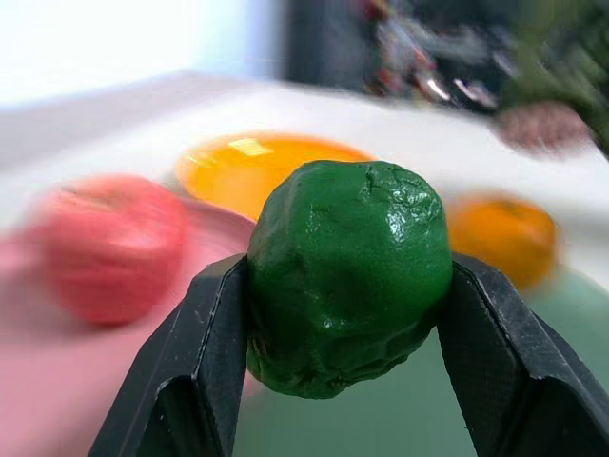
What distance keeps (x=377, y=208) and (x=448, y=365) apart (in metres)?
0.04

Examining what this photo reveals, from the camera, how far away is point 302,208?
0.266ft

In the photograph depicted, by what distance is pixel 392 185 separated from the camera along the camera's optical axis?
3.27 inches

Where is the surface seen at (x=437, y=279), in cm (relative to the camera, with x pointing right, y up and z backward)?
(2.9, -1.1, -8.1)

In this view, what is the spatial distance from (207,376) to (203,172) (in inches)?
12.81

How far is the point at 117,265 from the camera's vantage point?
17.9 cm

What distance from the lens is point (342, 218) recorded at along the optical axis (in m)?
0.08

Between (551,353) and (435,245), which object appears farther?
(435,245)

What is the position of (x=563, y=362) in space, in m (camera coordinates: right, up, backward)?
(0.043, -0.022, -0.061)

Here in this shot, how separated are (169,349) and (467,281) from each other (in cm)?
6.0

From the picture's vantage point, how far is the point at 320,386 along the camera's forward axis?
0.09 metres

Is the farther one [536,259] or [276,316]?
[536,259]

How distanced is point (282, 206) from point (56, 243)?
5.90 inches

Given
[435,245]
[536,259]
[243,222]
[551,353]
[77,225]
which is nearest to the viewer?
[551,353]

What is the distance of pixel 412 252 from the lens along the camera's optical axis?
0.256ft

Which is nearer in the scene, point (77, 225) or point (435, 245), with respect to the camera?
point (435, 245)

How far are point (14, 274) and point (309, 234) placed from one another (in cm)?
22.9

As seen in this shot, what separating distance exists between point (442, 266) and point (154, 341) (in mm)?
61

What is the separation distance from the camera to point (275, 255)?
82 mm

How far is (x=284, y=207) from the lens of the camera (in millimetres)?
87

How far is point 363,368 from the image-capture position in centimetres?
8.9

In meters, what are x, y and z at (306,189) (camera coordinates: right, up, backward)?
(0.000, 0.009, -0.084)

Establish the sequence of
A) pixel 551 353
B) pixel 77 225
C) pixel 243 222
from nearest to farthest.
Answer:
pixel 551 353, pixel 77 225, pixel 243 222
